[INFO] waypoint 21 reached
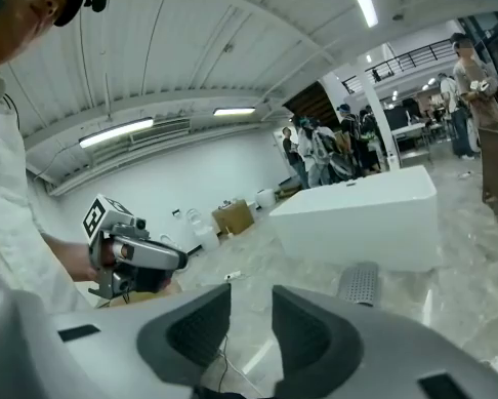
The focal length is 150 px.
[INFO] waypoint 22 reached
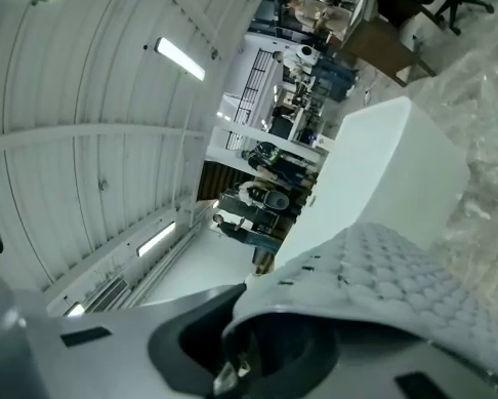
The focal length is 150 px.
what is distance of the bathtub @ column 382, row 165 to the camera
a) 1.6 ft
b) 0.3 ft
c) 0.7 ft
a) 1.6 ft
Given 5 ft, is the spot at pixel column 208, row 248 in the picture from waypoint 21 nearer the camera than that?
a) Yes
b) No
b) No
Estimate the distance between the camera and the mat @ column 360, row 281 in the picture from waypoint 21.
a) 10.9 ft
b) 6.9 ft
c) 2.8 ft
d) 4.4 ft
c) 2.8 ft
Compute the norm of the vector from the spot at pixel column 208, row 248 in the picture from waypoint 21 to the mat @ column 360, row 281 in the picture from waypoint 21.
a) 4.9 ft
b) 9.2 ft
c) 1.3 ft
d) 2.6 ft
b) 9.2 ft
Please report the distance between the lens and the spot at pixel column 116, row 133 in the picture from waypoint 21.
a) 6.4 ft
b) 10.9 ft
a) 6.4 ft
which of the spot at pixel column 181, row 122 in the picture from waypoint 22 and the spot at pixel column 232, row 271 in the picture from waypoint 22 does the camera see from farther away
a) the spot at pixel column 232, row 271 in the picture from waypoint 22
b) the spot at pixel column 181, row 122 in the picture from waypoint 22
a) the spot at pixel column 232, row 271 in the picture from waypoint 22
